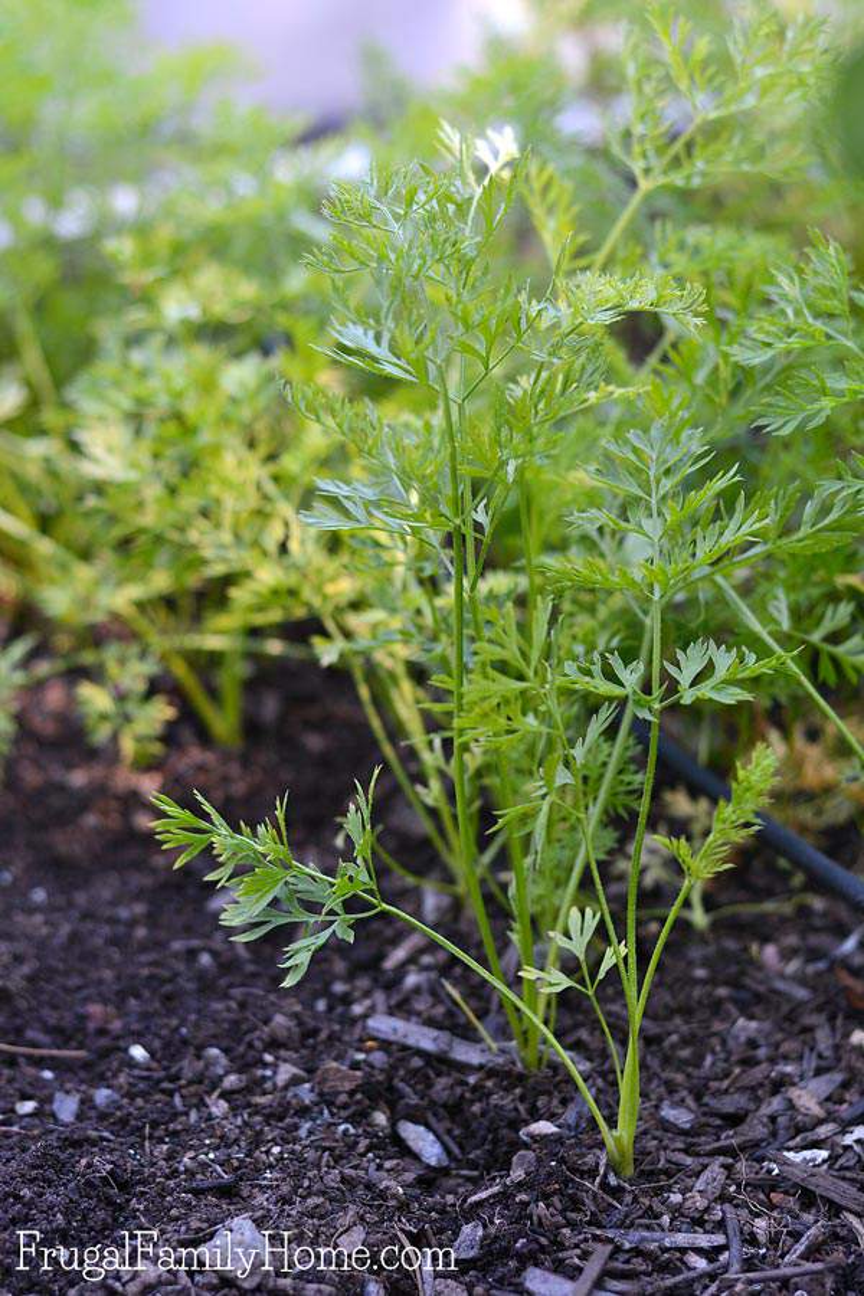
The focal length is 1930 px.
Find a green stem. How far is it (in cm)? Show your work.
Pixel: (458, 712)
Edges: (441, 372), (522, 1051)
Span in the image = sqrt((522 - 441)**2 + (1051 - 372)**2) = 684 px
Real span ~ 18.0 cm
Distance = focal length * real span / span in the image = 1930 * 18.0 / 684 = 50.8 cm
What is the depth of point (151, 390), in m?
0.64
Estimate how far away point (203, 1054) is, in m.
0.56
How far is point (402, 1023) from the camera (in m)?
0.57
